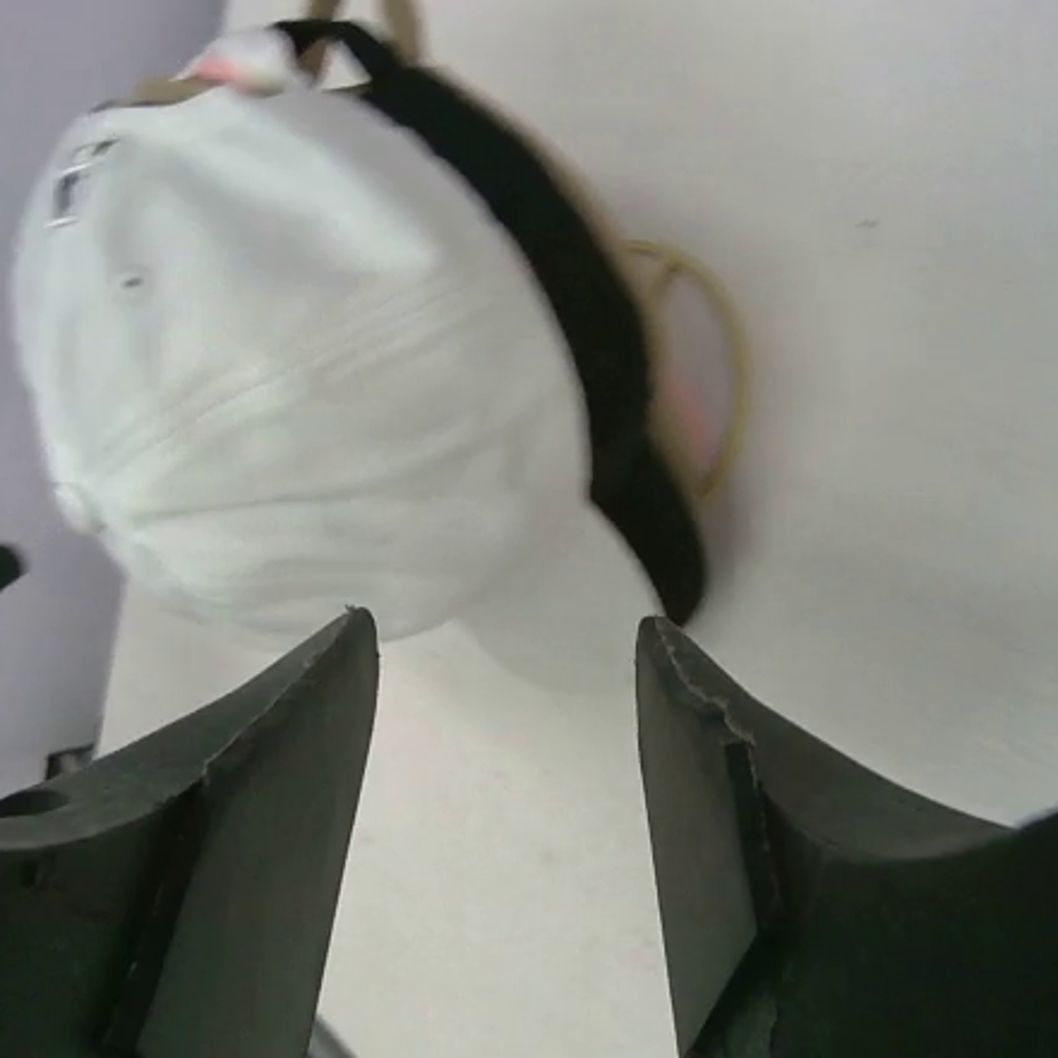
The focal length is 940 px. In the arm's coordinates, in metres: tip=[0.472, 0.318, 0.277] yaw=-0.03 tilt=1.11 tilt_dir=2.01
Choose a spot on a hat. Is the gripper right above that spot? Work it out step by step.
Hat: at (337, 341)
Spot straight below the gripper: (998, 607)
Gap right in the picture ≈ -0.084 m
Gap up in the picture ≈ 0.067 m
Picture right, in the arm's axes = (cos(yaw), sin(yaw)) = (cos(-0.03), sin(-0.03)) = (1.000, -0.030)
Picture up, in the arm's axes = (-sin(yaw), cos(yaw)) = (0.030, 1.000)
Move = gap right · picture right + gap up · picture up = -0.084 · (1.000, -0.030) + 0.067 · (0.030, 1.000) = (-0.082, 0.070) m
Target = tip + move = (0.472, 0.318) + (-0.082, 0.070) = (0.390, 0.388) m
Length of the move = √((-0.082)² + 0.070²) = 0.108 m
Lined up (within 0.02 m)? 0.108 ≥ 0.02, so no
